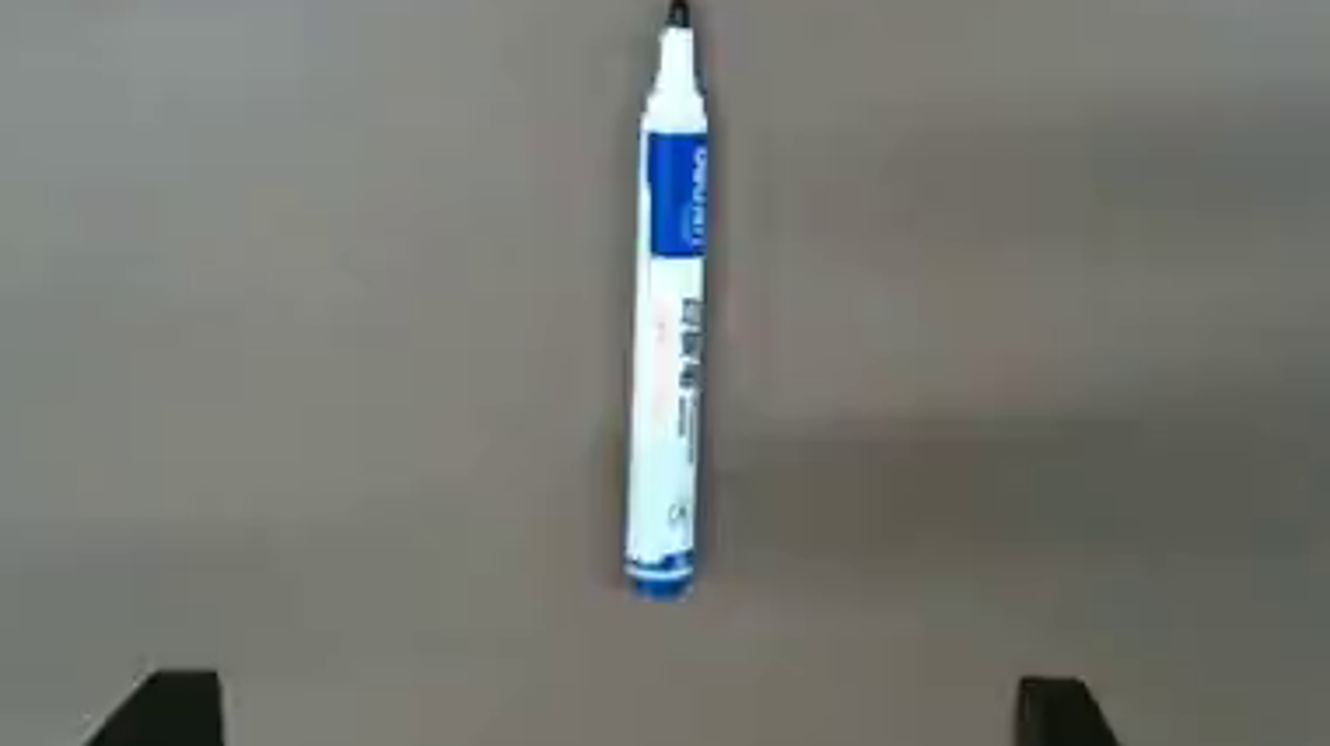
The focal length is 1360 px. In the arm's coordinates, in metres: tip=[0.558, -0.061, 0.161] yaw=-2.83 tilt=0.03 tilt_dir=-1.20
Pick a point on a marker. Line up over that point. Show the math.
Marker: at (673, 131)
Going straight down, the gripper lands at: (676, 408)
Offset right in the image ≈ 0.000 m
Offset up in the image ≈ 0.063 m
Image right, in the arm's axes = (cos(yaw), sin(yaw)) = (cos(-2.83), sin(-2.83)) = (-0.952, -0.307)
Image up, in the arm's axes = (-sin(yaw), cos(yaw)) = (0.307, -0.952)
Move = offset right × image right + offset up × image up = 0.000 × (-0.952, -0.307) + 0.063 × (0.307, -0.952) = (0.019, -0.060) m
Goal = tip + move = (0.558, -0.061) + (0.019, -0.060) = (0.577, -0.121) m
Distance to move = √(0.019² + (-0.060)²) = 0.063 m
Lined up already (within 0.02 m)? 0.063 ≥ 0.02, so no
